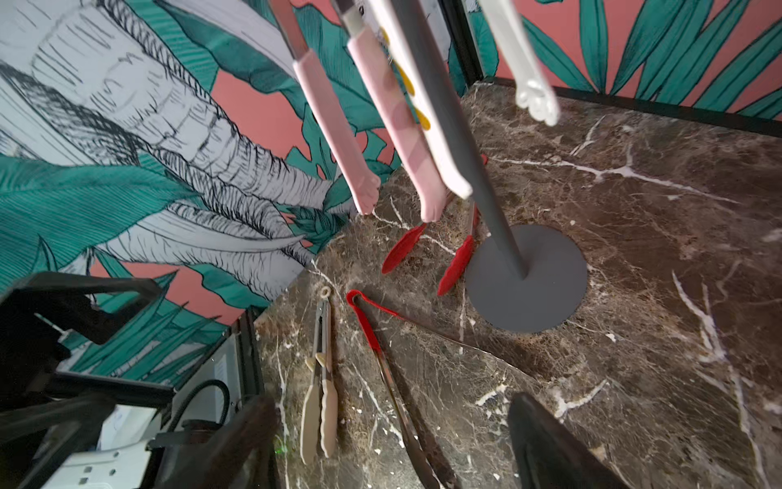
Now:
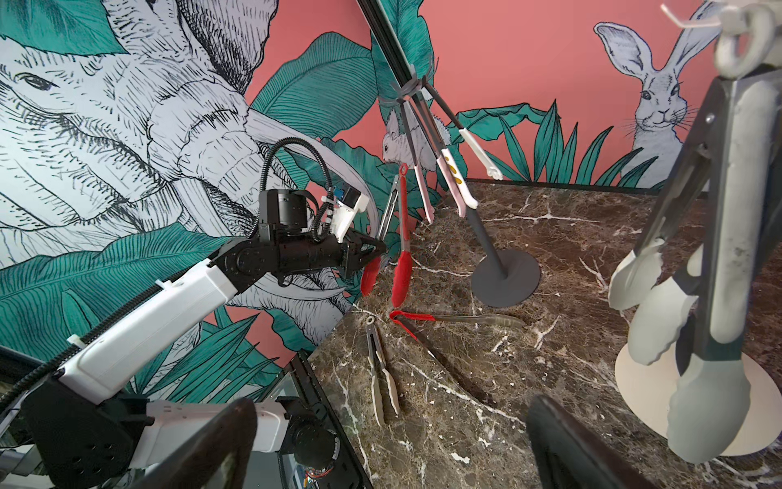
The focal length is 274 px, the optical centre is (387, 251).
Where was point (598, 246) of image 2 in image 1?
[722, 258]
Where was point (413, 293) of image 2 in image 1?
[384, 264]
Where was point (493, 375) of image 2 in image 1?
[469, 447]
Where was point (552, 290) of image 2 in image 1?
[602, 325]
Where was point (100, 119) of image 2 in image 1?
out of view
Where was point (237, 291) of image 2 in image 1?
moved
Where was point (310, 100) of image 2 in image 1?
out of view
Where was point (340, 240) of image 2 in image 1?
moved
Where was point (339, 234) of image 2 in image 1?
moved
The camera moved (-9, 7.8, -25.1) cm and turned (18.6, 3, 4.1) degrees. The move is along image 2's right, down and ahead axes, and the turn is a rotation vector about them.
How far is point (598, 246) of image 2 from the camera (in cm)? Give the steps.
Same point in image 1: (722, 258)
Lens distortion: small
With the camera's turn undone = (722, 258) rotated by (-18.6, -3, -4.1) degrees = (705, 324)
Disparity in x = 705 - 598 = 107 px
Pixels from centre = 705 - 387 = 318 px
Depth = (focal length × move right - pixels from centre × move ahead) / disparity = (274 × (-9) - 318 × (-25.1)) / 107 = (-2466 - (-7981.8)) / 107 = 5515.8 / 107 = 51.5 cm
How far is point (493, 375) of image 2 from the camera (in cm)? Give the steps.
Same point in image 1: (469, 447)
Lens distortion: small, but non-square pixels can throw off triangulation
Estimated depth ≈ 47.7 cm
